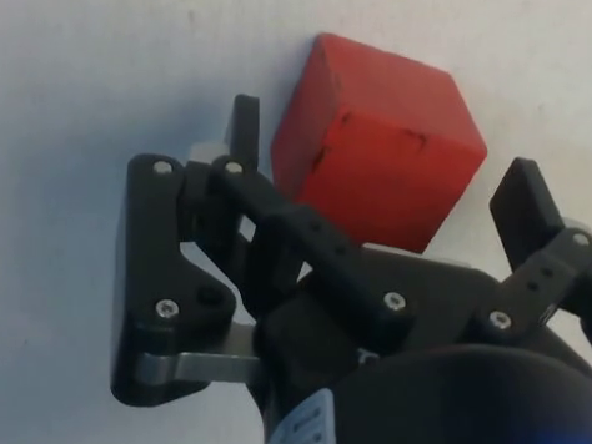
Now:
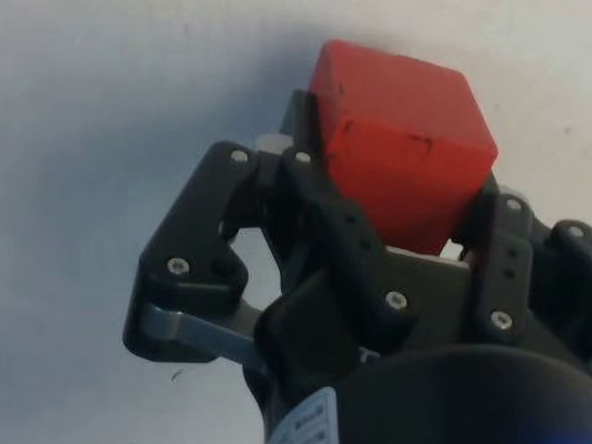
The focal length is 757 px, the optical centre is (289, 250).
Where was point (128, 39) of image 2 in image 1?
[124, 26]
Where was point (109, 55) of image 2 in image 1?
[103, 45]
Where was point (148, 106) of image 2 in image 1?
[146, 103]
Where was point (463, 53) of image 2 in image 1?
[507, 48]
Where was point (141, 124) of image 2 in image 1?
[139, 123]
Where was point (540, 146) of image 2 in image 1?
[585, 154]
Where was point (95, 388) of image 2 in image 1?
[84, 408]
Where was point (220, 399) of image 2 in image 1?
[220, 421]
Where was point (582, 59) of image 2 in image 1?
out of view
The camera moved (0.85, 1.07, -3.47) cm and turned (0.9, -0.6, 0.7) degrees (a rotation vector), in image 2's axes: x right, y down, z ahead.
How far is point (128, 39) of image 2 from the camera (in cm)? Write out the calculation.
Same point in image 1: (124, 26)
Lens distortion: small
Corrected for the turn = (124, 26) rotated by (-0.9, 0.6, -0.7) degrees = (130, 41)
Disparity in x = 130 − 128 = 2 px, too small to triangulate
Depth ≈ 28.2 cm
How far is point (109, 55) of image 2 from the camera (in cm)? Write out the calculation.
Same point in image 1: (103, 45)
Lens distortion: small
Corrected for the turn = (103, 45) rotated by (-0.9, 0.6, -0.7) degrees = (110, 60)
Disparity in y = 60 − 55 = 5 px, too small to triangulate
Depth ≈ 28.6 cm
